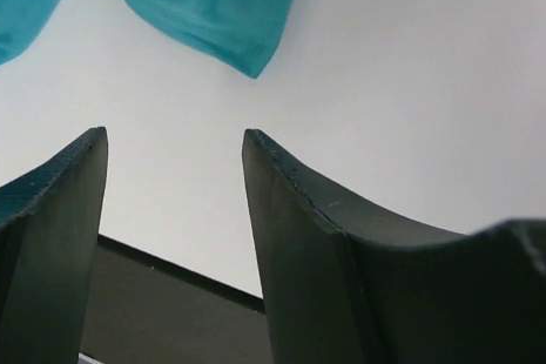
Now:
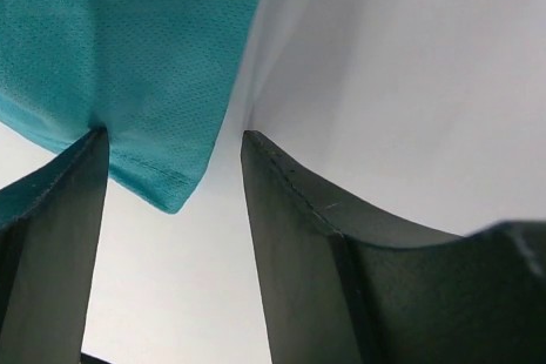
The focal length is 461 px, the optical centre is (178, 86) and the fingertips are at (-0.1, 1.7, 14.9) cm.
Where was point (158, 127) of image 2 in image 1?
[250, 4]
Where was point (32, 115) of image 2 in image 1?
out of view
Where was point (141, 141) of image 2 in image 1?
[236, 19]
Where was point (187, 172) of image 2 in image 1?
[266, 42]
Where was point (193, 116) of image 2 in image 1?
out of view
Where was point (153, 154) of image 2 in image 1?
[243, 30]
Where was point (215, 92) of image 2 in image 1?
out of view
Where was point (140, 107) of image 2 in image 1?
out of view
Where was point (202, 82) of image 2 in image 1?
out of view
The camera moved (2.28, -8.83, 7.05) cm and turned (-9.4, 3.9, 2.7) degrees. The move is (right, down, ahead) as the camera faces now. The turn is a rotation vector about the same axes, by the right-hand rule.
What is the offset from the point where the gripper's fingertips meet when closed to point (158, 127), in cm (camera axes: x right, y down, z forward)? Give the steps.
Match in image 1: (250, 4)
Lens distortion: small
Corrected for the turn = (250, 4) rotated by (9.4, -3.9, -2.7) degrees = (215, -79)
Disparity in y = -79 − 127 = -206 px
Pixels from centre = -79 − 86 = -165 px
Depth = (focal length × move down − pixels from centre × move ahead) / disparity = (461 × (-8.83) − (-165) × 7.05) / (-206) = (-4070.63 − (-1163.25)) / (-206) = -2907.38 / (-206) = 14.1 cm
Right of the camera = (x − centre x) × depth / focal length = (158 − 178) × 14.1 / 461 = -0.6 cm
Down from the camera = (y − centre y) × depth / focal length = (127 − 86) × 14.1 / 461 = 1.3 cm
From the fingertips = (right, down, depth) − fingertips = (-0.6, 1.3, 14.1) − (-0.1, 1.7, 14.9) = (-0.5, -0.4, -0.8) cm
Would closing now pinch that exact spot? yes
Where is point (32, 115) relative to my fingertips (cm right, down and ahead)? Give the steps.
Match in image 1: out of view, so can't triangulate
Depth ≈ 13.7 cm
Right of the camera = (x − centre x) × depth / focal length = (32 − 178) × 13.7 / 461 = -4.3 cm
Down from the camera = (y − centre y) × depth / focal length = (115 − 86) × 13.7 / 461 = 0.9 cm
From the fingertips = (right, down, depth) − fingertips = (-4.3, 0.9, 13.7) − (-0.1, 1.7, 14.9) = (-4.2, -0.8, -1.2) cm
Would closing now pinch that exact spot? maybe
